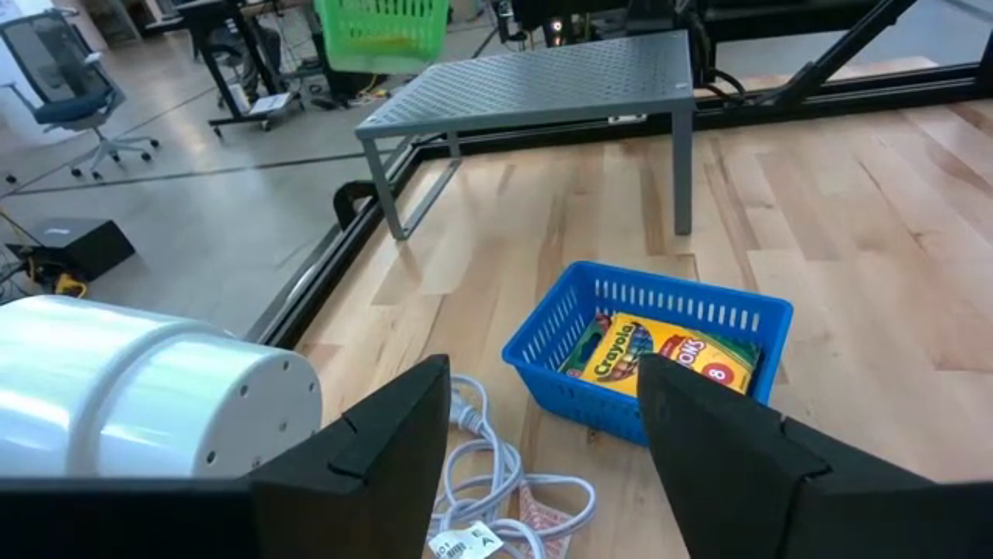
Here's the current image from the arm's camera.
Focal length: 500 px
side shift to align with the blue basket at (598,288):
Right 6.3 centimetres.
TCP advance needed to reach the blue basket:
26.3 centimetres.
